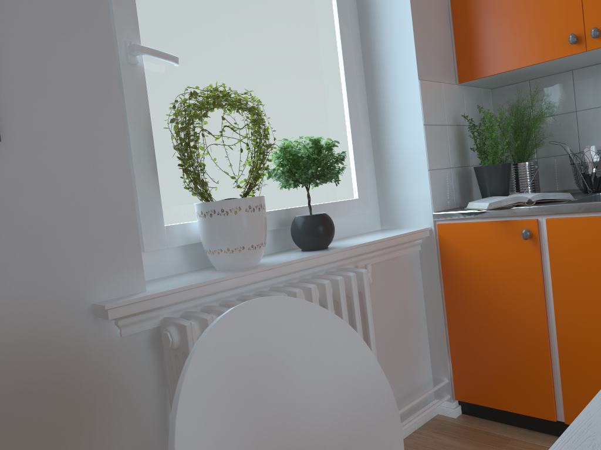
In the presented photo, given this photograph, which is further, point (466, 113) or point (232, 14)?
point (466, 113)

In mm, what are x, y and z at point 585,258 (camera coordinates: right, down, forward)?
(1017, 134, 1760)

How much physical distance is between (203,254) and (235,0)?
2.91ft

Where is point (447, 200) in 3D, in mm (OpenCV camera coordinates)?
(699, -80, 2236)

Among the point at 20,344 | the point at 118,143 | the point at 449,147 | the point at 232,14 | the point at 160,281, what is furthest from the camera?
the point at 449,147

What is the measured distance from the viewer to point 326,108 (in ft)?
6.92

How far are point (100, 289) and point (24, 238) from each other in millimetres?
212

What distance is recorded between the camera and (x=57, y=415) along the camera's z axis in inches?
46.0

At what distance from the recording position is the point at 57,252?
3.89 feet

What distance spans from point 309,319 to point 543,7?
188 centimetres

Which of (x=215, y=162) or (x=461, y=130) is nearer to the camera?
(x=215, y=162)

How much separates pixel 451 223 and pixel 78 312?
57.8 inches

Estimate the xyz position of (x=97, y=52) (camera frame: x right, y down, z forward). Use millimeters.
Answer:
(-460, -409, 1273)

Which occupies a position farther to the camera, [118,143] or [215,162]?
[215,162]

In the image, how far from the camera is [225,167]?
1742 mm

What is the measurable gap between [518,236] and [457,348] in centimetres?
55

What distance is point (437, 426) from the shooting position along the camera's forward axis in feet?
6.92

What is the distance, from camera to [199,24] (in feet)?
5.57

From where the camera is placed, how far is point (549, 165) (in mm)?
2437

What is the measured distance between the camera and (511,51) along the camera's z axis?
216 cm

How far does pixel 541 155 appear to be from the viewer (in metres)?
2.46

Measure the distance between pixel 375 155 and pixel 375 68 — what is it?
38 centimetres

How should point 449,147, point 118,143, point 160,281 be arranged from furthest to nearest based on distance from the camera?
1. point 449,147
2. point 160,281
3. point 118,143
